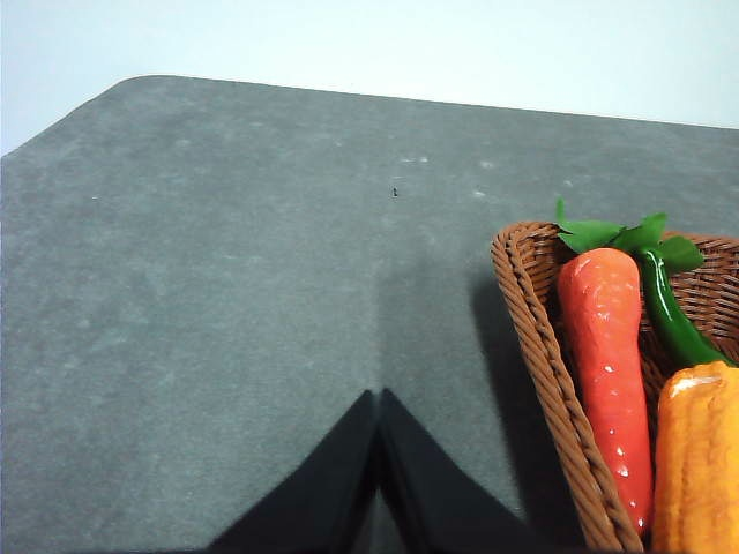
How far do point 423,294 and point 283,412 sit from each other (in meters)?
0.133

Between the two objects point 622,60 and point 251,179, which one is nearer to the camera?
point 251,179

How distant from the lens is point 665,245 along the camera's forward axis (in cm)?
30.5

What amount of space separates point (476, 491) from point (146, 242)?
1.162 ft

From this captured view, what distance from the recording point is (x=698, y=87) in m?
0.710

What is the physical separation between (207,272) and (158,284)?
0.031m

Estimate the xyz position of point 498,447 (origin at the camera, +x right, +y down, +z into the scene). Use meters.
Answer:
(0.056, 0.085, 0.261)

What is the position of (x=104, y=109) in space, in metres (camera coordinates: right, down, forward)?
(-0.311, -0.186, 0.586)

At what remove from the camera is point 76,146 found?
0.495 meters

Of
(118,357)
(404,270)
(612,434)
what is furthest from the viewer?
(404,270)

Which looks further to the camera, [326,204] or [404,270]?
[326,204]

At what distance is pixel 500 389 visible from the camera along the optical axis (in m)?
0.293

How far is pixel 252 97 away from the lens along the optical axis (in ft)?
2.192

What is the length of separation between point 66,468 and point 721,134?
32.21 inches

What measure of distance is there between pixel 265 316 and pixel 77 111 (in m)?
0.414

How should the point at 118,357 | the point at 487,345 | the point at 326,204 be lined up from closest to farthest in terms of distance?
the point at 118,357 < the point at 487,345 < the point at 326,204

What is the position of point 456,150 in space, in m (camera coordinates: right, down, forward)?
(0.080, -0.140, 0.583)

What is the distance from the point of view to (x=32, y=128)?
0.742m

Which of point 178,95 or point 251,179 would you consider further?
point 178,95

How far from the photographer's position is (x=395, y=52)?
68.5cm

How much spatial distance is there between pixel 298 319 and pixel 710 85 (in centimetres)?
68.6

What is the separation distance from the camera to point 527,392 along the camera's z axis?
292mm

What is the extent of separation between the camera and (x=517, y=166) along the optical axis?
0.560 m
